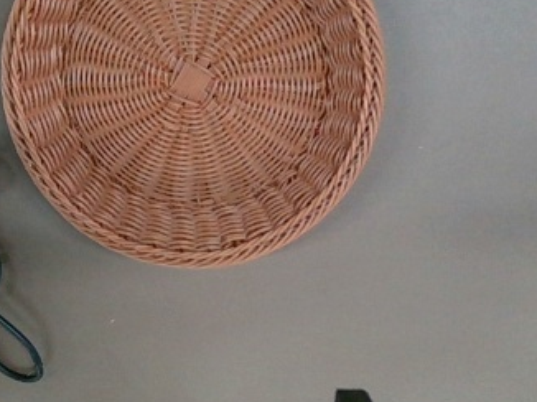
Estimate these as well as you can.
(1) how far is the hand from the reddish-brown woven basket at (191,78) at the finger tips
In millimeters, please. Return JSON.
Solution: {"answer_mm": 389}
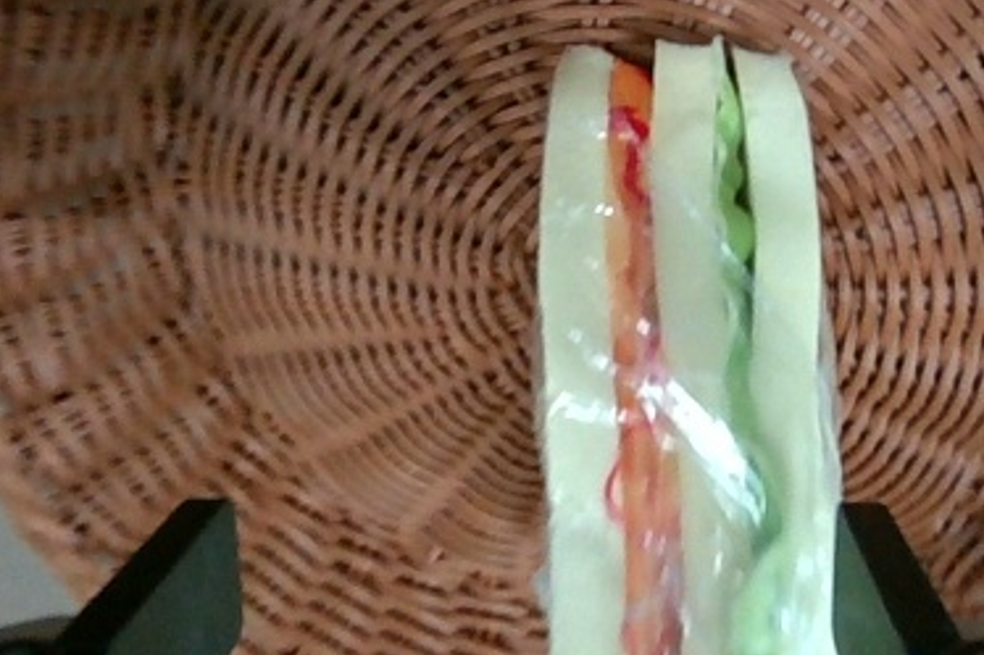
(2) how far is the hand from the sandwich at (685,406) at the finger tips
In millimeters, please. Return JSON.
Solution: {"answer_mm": 29}
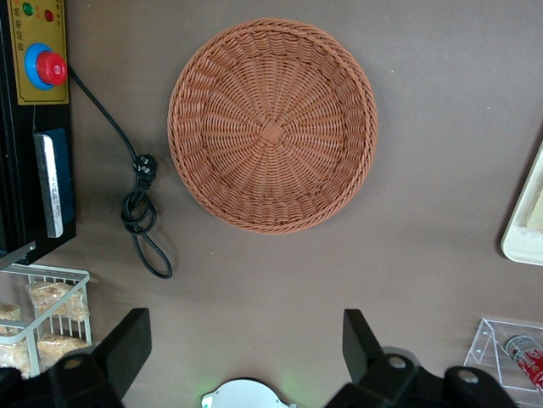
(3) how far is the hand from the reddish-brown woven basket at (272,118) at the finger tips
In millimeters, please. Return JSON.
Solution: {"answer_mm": 375}
